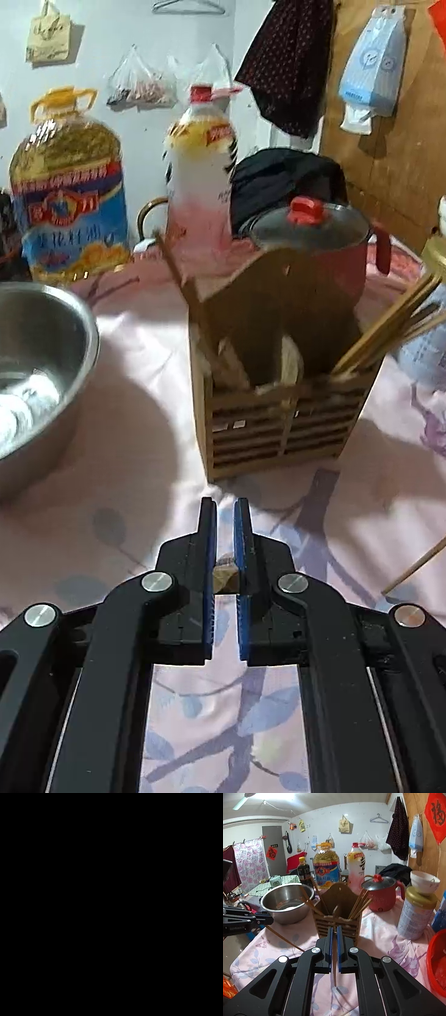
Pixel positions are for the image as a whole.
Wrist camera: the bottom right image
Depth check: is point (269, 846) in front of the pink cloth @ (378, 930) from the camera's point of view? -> No
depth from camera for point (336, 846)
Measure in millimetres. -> ~2344 millimetres
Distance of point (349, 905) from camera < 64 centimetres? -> Yes
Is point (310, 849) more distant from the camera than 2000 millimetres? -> Yes
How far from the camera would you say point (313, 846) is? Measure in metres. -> ~2.521 metres
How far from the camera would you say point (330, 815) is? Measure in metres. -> ~1.913 metres
